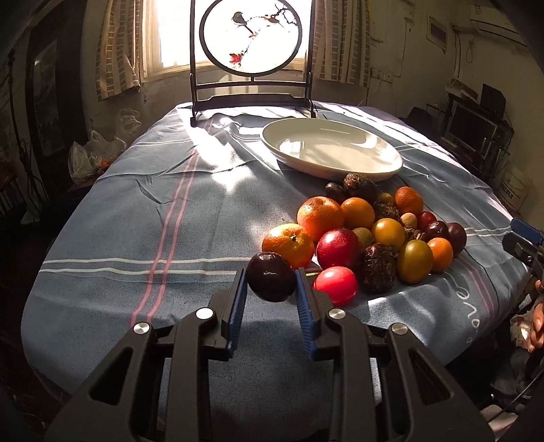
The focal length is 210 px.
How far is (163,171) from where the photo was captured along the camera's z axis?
0.978 feet

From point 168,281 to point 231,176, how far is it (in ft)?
0.562

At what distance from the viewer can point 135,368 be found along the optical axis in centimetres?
4.3

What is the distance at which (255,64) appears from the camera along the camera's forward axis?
18.74 inches

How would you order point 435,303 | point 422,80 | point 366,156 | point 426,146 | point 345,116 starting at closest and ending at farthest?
point 435,303 < point 366,156 < point 426,146 < point 345,116 < point 422,80

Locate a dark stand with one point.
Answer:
(252,37)

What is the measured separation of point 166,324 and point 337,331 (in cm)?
11.2

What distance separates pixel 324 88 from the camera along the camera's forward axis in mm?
1065

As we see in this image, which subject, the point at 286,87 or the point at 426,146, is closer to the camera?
the point at 426,146

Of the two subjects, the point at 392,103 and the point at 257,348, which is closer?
the point at 257,348

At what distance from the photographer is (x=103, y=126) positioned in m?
0.933

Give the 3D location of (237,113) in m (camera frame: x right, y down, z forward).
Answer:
(-0.097, -0.329, 0.559)

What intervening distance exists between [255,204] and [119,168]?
0.275 m

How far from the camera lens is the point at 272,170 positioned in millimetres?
281

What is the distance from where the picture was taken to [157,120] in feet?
3.606

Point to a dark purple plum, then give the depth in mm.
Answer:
(271,284), 109 mm

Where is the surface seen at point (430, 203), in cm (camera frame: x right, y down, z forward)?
(25.8, -3.2, 26.4)

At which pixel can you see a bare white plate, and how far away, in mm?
[306, 167], 263 mm

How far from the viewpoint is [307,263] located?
166 millimetres

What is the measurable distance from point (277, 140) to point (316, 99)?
39.28 inches
